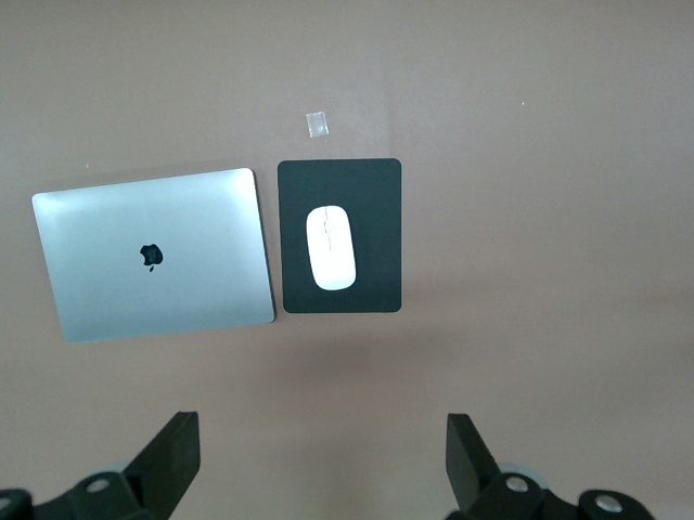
Tell me how far into the scene the point at (x=496, y=159) sits, measured from the camera. Use centimetres. Use a full sentence.
The range from the camera to the point at (x=496, y=159) is 54.5 centimetres.

Depth of the point at (x=472, y=193) from the viewer, in centimetres? Use a full sentence.
The distance between the lens and the point at (x=472, y=193) is 55.3 centimetres.

Give the depth of the point at (x=500, y=106) relative to the camera. Use centimetres. Use a full sentence.
The distance between the lens and the point at (x=500, y=106) is 53.4 centimetres.

which one is more distant the point at (x=671, y=95) or the point at (x=455, y=480)
Use a full sentence.
Comparing the point at (x=455, y=480) and the point at (x=671, y=95), the more distant object is the point at (x=671, y=95).

In this picture, how far from the camera is the point at (x=317, y=131), in centimetres? Use a full sentence.
From the viewpoint of this photo, the point at (x=317, y=131) is 54.5 centimetres away.

Report the depth value at the point at (x=385, y=332). Use centimetres. Use a full sentence.
In this image, the depth of the point at (x=385, y=332) is roughly 58.8 centimetres.

